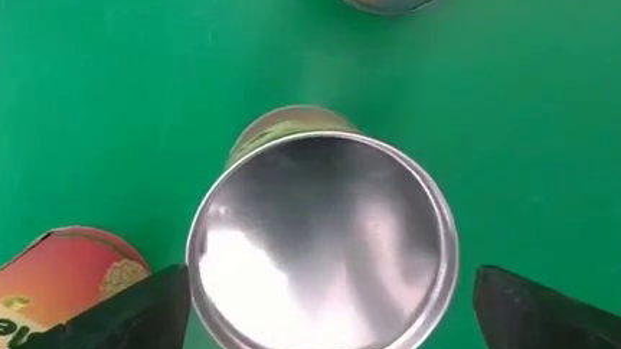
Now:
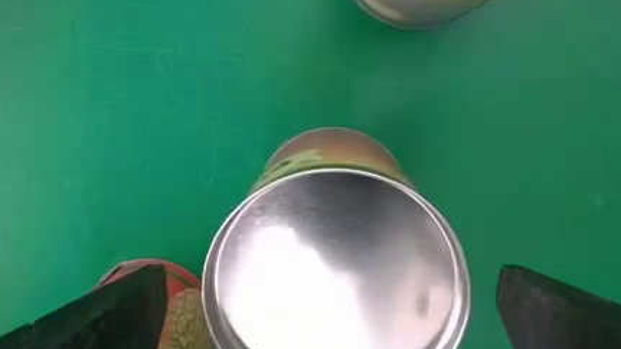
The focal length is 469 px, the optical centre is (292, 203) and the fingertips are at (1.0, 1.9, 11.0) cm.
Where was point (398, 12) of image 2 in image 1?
out of view
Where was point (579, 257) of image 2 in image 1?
[513, 249]
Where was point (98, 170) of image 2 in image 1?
[34, 126]
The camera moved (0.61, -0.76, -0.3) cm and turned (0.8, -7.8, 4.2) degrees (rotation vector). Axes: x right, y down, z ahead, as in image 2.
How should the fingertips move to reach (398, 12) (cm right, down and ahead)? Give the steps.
Match in image 1: out of view, so can't triangulate
Estimated depth ≈ 15.8 cm
Right of the camera = (x − centre x) × depth ÷ focal length = (398 − 292) × 15.8 ÷ 469 = 3.6 cm
Down from the camera = (y − centre y) × depth ÷ focal length = (12 − 203) × 15.8 ÷ 469 = -6.4 cm
Offset = (right, down, depth) − fingertips = (3.6, -6.4, 15.8) − (1.0, 1.9, 11.0) = (2.6, -8.3, 4.8) cm
Would closing now pinch that exact spot? no
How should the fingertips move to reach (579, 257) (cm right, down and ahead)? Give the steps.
Match in image 1: (513, 249)
Lens distortion: small, but the shift is too small to rely on once the turn is undone
Estimated depth ≈ 21.9 cm
Right of the camera ≈ 13.6 cm
Down from the camera ≈ 2.5 cm
Offset = (right, down, depth) − fingertips = (13.6, 2.5, 21.9) − (1.0, 1.9, 11.0) = (12.6, 0.6, 10.9) cm
Would closing now pinch that exact spot? no
